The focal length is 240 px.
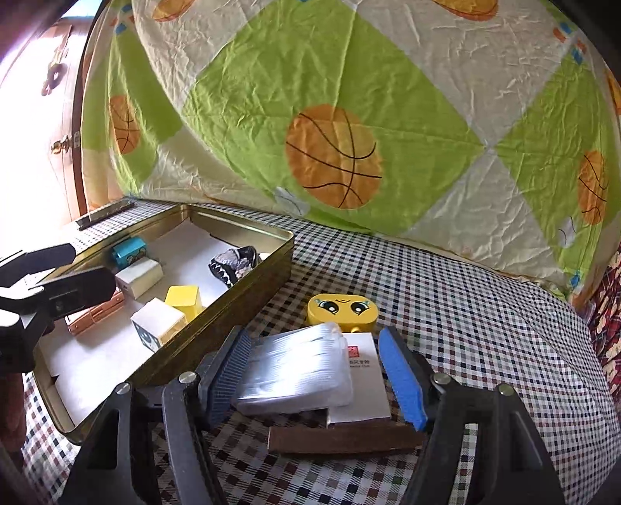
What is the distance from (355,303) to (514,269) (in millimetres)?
366

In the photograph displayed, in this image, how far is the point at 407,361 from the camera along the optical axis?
0.082m

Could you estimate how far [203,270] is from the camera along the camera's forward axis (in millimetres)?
259

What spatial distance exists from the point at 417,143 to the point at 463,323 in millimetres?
254

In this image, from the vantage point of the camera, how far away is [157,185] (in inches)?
17.00

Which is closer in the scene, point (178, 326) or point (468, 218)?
point (178, 326)

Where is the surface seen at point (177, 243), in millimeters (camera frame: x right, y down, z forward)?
(-188, -33, 291)

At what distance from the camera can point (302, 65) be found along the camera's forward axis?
10.33 inches

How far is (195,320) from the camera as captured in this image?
0.138 m

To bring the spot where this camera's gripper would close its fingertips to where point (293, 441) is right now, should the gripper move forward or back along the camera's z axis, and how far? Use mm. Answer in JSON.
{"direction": "back", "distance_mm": 21}

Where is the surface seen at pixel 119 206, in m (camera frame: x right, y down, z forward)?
(-0.460, -0.146, 0.413)

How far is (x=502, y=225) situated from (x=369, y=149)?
259 mm

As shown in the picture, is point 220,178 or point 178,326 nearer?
point 178,326

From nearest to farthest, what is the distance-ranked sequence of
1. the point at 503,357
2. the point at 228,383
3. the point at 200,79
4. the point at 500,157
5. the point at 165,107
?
1. the point at 228,383
2. the point at 503,357
3. the point at 500,157
4. the point at 200,79
5. the point at 165,107

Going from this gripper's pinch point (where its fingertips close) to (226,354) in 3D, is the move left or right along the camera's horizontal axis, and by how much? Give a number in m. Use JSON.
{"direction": "left", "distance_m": 0.037}

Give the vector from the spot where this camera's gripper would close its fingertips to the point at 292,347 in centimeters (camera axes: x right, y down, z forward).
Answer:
(-1.4, 1.4, 1.5)

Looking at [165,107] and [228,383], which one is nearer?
[228,383]

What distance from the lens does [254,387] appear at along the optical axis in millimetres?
130

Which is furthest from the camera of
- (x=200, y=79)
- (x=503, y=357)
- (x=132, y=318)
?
(x=200, y=79)

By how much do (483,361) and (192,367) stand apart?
0.887ft

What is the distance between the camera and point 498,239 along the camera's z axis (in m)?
0.321

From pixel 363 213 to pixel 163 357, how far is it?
1.098ft

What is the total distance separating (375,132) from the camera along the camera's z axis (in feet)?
0.977

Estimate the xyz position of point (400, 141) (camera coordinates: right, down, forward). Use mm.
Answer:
(127, -182, 296)

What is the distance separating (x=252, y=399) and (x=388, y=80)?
0.397m

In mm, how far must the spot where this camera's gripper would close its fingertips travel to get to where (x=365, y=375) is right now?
55

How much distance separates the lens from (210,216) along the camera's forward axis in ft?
1.022
